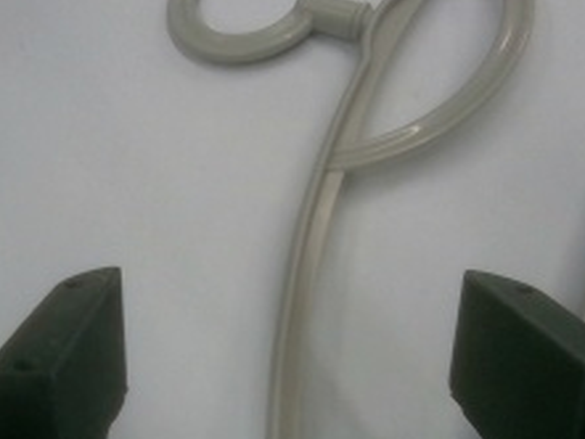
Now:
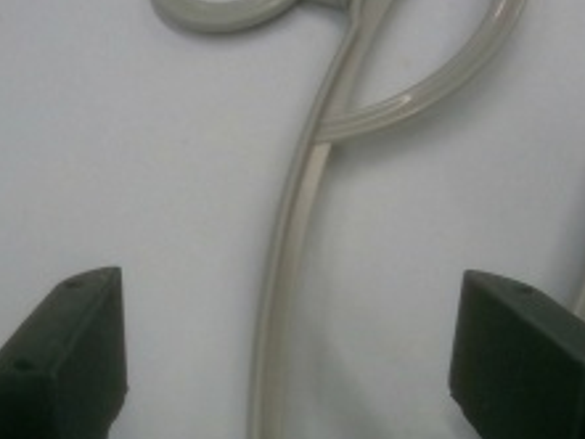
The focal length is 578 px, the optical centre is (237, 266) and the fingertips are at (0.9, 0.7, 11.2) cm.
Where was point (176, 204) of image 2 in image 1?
[192, 226]
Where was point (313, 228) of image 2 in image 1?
[327, 253]
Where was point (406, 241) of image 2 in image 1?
[416, 264]
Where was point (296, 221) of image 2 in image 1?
[311, 245]
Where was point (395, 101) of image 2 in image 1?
[406, 131]
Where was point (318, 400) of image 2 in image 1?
[335, 418]
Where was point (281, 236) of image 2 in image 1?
[297, 261]
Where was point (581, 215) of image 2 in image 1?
[584, 239]
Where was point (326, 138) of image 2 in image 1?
[340, 166]
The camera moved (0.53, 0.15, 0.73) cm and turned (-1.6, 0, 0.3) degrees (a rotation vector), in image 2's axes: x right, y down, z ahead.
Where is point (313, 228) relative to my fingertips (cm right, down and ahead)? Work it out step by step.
Match in image 1: (327, 253)
Lens distortion: small
With the camera's turn undone = (327, 253) rotated by (1.6, 0, -0.3) degrees = (327, 236)
Disparity in x = 327 − 313 = 14 px
Pixels from centre = 327 − 237 = 90 px
Depth = (focal length × move right − pixels from centre × move ahead) ÷ disparity = (578 × 0.53 − 90 × 0.73) ÷ 14 = (306.34 − 65.7) ÷ 14 = 240.64 ÷ 14 = 17.2 cm
Right of the camera = (x − centre x) × depth ÷ focal length = (313 − 237) × 17.2 ÷ 578 = 2.3 cm
Down from the camera = (y − centre y) × depth ÷ focal length = (228 − 266) × 17.2 ÷ 578 = -1.1 cm
From the fingertips = (right, down, depth) − fingertips = (2.3, -1.1, 17.2) − (0.9, 0.7, 11.2) = (1.4, -1.8, 6.0) cm
Between the fingers? no
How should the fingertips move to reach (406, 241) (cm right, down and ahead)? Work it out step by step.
Match in image 1: (416, 264)
Lens distortion: small
With the camera's turn undone = (416, 264) rotated by (1.6, 0, -0.3) degrees = (416, 247)
Disparity in x = 416 − 406 = 10 px
Pixels from centre = 416 − 237 = 179 px
Depth = (focal length × move right − pixels from centre × move ahead) ÷ disparity = (578 × 0.53 − 179 × 0.73) ÷ 10 = (306.34 − 130.67) ÷ 10 = 175.67 ÷ 10 = 17.6 cm
Right of the camera = (x − centre x) × depth ÷ focal length = (406 − 237) × 17.6 ÷ 578 = 5.1 cm
Down from the camera = (y − centre y) × depth ÷ focal length = (241 − 266) × 17.6 ÷ 578 = -0.8 cm
From the fingertips = (right, down, depth) − fingertips = (5.1, -0.8, 17.6) − (0.9, 0.7, 11.2) = (4.2, -1.5, 6.4) cm
Between the fingers? no
